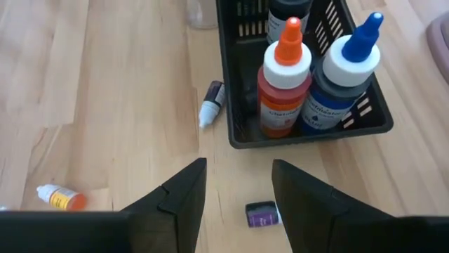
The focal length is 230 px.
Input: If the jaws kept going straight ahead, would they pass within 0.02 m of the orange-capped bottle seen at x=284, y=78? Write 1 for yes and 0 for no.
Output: 0
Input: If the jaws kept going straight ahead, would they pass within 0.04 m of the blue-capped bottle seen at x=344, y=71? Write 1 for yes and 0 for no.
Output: 0
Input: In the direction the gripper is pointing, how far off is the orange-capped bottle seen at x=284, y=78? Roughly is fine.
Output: Approx. 0.04 m.
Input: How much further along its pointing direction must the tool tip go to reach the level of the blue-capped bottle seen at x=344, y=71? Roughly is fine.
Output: Approx. 0.04 m.
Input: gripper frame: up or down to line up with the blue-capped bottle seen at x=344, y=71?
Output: Up.
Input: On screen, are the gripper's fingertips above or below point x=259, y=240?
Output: Above.
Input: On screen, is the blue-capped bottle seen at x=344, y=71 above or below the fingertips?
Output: Above.
